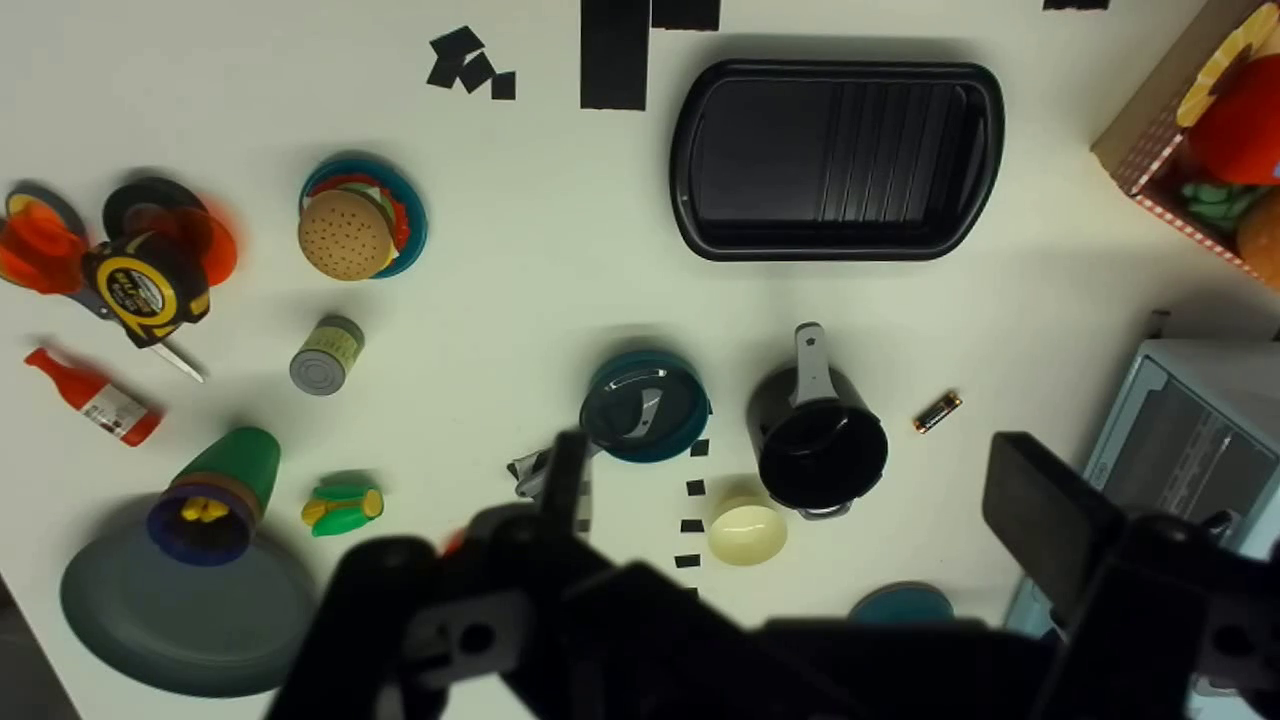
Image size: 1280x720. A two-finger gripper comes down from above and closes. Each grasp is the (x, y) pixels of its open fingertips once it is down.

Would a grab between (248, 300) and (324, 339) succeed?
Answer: No

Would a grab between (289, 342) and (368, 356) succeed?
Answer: Yes

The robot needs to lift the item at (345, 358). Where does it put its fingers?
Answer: [[292, 335], [364, 373]]

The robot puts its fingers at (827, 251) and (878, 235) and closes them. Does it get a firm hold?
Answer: No

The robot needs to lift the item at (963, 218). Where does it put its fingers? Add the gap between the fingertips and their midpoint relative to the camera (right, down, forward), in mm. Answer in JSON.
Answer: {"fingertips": [[816, 265], [822, 221]], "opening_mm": 39, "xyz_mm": [149, -100, 619]}

